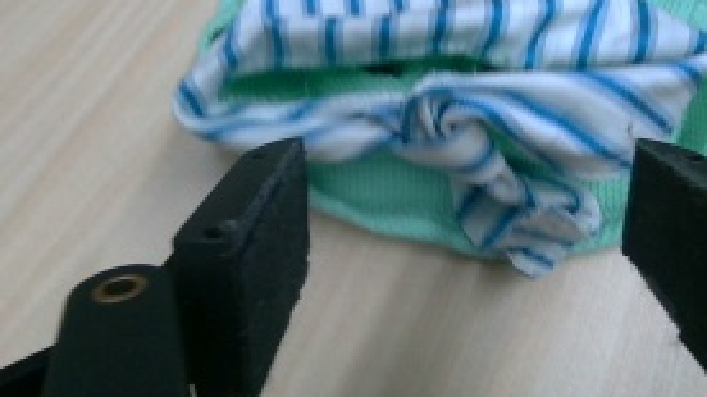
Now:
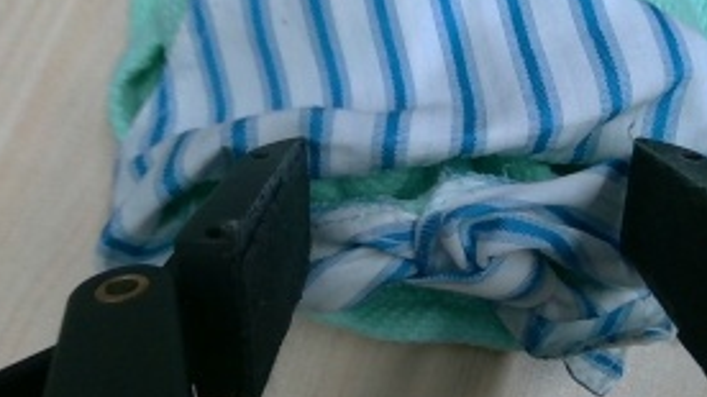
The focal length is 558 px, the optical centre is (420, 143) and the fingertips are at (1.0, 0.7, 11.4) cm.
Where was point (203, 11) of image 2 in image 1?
out of view
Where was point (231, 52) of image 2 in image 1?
[286, 5]
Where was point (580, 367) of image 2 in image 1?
[518, 259]
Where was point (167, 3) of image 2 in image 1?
out of view
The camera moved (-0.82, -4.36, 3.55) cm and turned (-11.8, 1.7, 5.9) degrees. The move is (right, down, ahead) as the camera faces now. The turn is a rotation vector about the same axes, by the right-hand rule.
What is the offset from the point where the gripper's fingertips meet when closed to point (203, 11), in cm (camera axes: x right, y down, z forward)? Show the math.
Same point in image 1: out of view, so can't triangulate
Depth ≈ 10.8 cm
Right of the camera = (x − centre x) × depth ÷ focal length = (203 − 420) × 10.8 ÷ 558 = -4.2 cm
Down from the camera = (y − centre y) × depth ÷ focal length = (11 − 143) × 10.8 ÷ 558 = -2.6 cm
Offset = (right, down, depth) − fingertips = (-4.2, -2.6, 10.8) − (1.0, 0.7, 11.4) = (-5.2, -3.3, -0.6) cm
Is that point where the fingertips would close? no
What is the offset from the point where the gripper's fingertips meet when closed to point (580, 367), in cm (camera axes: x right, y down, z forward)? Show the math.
Same point in image 1: (518, 259)
Lens distortion: small
With the camera's turn undone = (518, 259) rotated by (11.8, -1.7, -5.9) degrees = (505, 133)
Disparity in y = 133 − 367 = -234 px
Pixels from centre = 133 − 143 = -10 px
Depth = (focal length × move down − pixels from centre × move ahead) ÷ disparity = (558 × (-4.36) − (-10) × 3.55) ÷ (-234) = (-2432.88 − (-35.5)) ÷ (-234) = -2397.38 ÷ (-234) = 10.2 cm
Right of the camera = (x − centre x) × depth ÷ focal length = (580 − 420) × 10.2 ÷ 558 = 2.9 cm
Down from the camera = (y − centre y) × depth ÷ focal length = (367 − 143) × 10.2 ÷ 558 = 4.1 cm
Offset = (right, down, depth) − fingertips = (2.9, 4.1, 10.2) − (1.0, 0.7, 11.4) = (1.9, 3.4, -1.2) cm
Is that point where the fingertips would close? no
